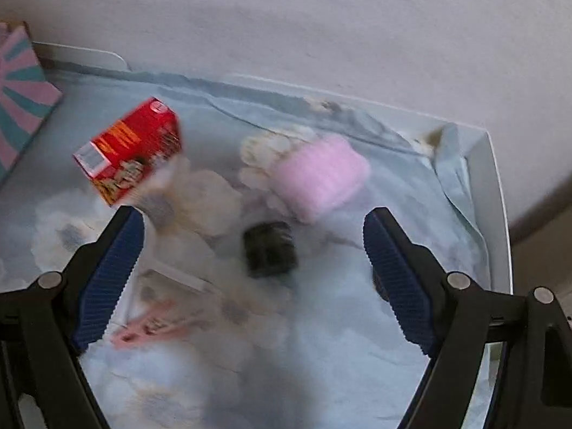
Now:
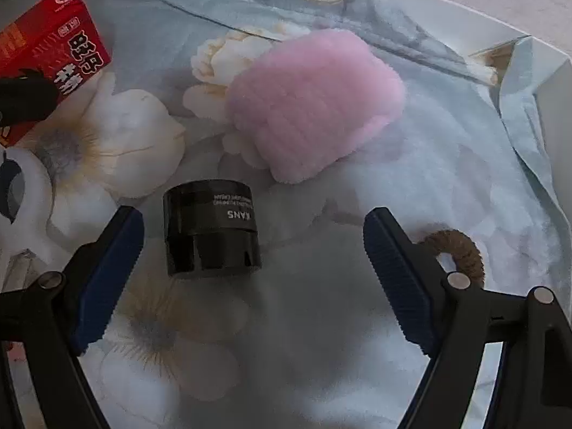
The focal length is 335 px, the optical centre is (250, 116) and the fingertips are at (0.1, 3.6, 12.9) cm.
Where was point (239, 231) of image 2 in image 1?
[287, 246]
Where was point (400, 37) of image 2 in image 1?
[369, 132]
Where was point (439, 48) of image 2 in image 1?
[394, 137]
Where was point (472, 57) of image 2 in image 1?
[416, 140]
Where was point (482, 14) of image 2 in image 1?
[423, 114]
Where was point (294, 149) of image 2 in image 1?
[311, 203]
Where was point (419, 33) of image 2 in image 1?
[381, 129]
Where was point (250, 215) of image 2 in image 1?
[291, 239]
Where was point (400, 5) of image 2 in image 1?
[370, 112]
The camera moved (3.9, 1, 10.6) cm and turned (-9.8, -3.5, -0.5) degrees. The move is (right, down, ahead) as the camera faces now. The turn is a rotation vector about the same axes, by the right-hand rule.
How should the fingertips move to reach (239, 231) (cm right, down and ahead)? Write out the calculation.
Same point in image 1: (287, 246)
Lens distortion: small
Without the rotation = (287, 246) rotated by (9.8, 3.5, 0.5) degrees = (305, 185)
Shift in x = 305 − 239 = 66 px
Pixels from centre = 305 − 250 = 55 px
Depth = (focal length × move right − pixels from centre × move ahead) / shift = (335 × 3.9 − 55 × 10.6) / 66 = (1306.5 − 583) / 66 = 723.5 / 66 = 11.0 cm
Right of the camera = (x − centre x) × depth / focal length = (239 − 250) × 11.0 / 335 = -0.4 cm
Down from the camera = (y − centre y) × depth / focal length = (231 − 116) × 11.0 / 335 = 3.8 cm
Offset = (right, down, depth) − fingertips = (-0.4, 3.8, 11.0) − (0.1, 3.6, 12.9) = (-0.5, 0.2, -1.9) cm
Between the fingers? yes
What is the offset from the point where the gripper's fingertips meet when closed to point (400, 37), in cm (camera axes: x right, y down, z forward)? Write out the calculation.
Same point in image 1: (369, 132)
Lens distortion: too large to triangulate
Estimated depth ≈ 16.7 cm
Right of the camera ≈ 8.3 cm
Down from the camera ≈ -4.4 cm
Offset = (right, down, depth) − fingertips = (8.3, -4.4, 16.7) − (0.1, 3.6, 12.9) = (8.2, -8.0, 3.8) cm
Between the fingers? no
